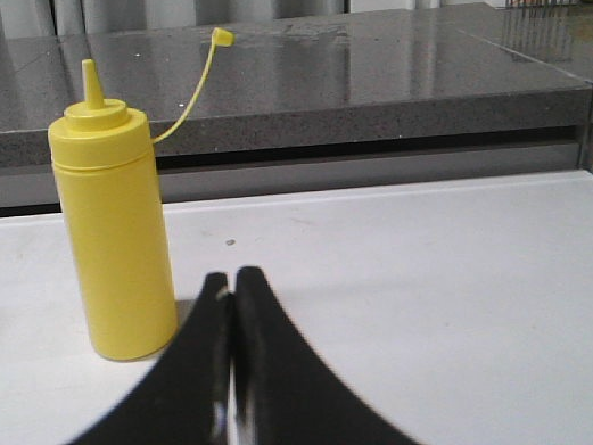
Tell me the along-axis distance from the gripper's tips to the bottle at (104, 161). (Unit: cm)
20.6 centimetres.
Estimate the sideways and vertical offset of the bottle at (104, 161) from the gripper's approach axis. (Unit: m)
Left by 0.080 metres, down by 0.045 metres.
